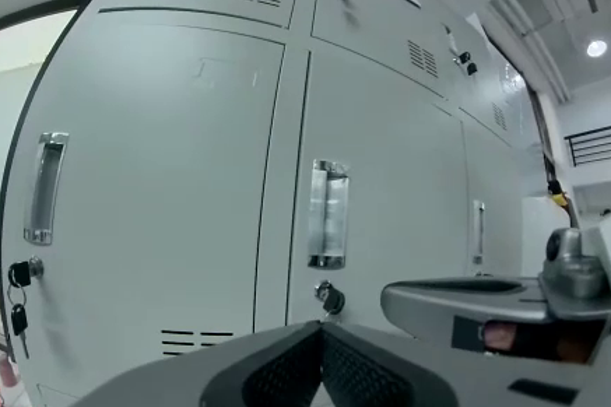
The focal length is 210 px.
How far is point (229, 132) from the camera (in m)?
0.187
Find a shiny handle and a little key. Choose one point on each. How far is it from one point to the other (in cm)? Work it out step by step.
Shiny handle: at (327, 211), depth ≈ 21.8 cm
Little key: at (327, 298), depth ≈ 19.8 cm
Offset in the image plane ≈ 8.5 cm
Depth offset = 21.8 - 19.8 = 2.0 cm
Straight-line distance = √(offset in the image plane² + depth offset²) = √(8.5² + 2.0²) = 8.7 cm
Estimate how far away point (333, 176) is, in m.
0.223
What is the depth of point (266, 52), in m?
0.205
